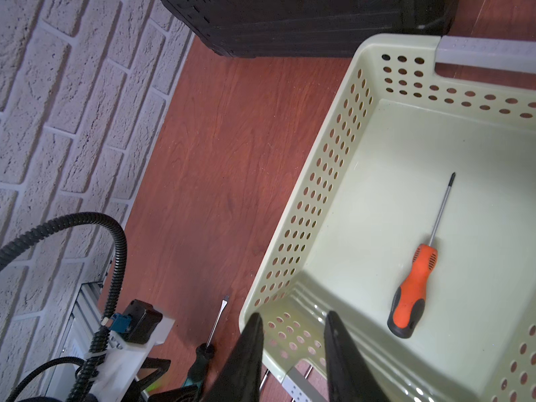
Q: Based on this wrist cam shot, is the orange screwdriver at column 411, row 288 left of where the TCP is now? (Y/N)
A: N.
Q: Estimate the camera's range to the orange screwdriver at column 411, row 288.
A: 0.209 m.
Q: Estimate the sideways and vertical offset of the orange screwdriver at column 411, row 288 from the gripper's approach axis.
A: Right by 0.104 m, then down by 0.075 m.
